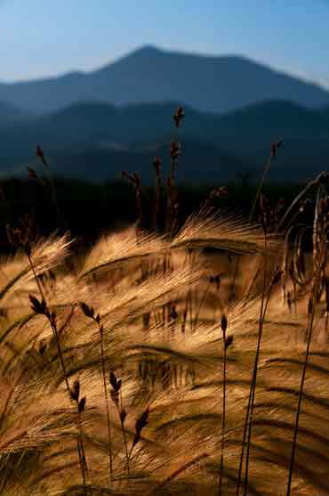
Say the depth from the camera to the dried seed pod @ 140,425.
Roughly 57.0 cm
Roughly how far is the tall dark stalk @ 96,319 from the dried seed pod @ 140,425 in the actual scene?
Roughly 7.5 cm
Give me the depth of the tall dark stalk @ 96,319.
Roughly 58.5 cm
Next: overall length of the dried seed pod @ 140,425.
Roughly 2.8 cm
